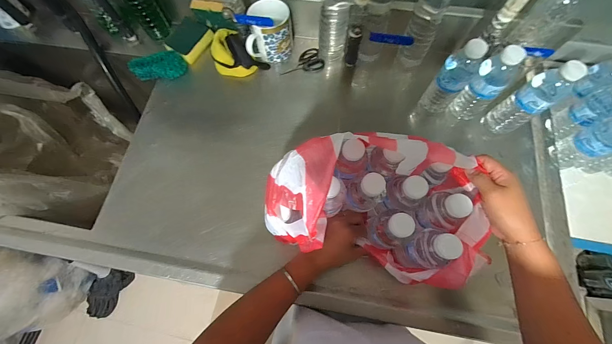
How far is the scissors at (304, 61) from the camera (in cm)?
62.2
